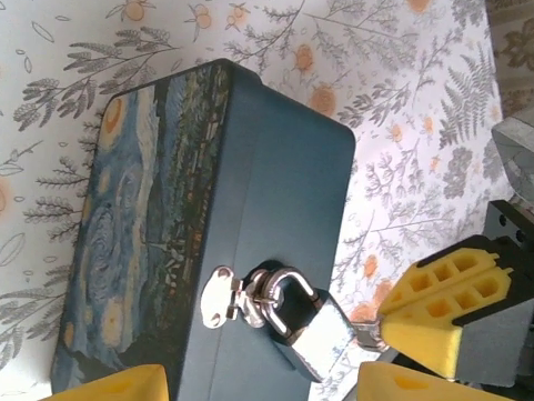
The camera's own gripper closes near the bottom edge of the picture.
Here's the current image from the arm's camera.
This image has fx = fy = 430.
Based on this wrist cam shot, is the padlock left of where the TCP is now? No.
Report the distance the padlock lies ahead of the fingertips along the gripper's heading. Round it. In the gripper's forward direction, the gap from the tips to the padlock measures 7 centimetres.
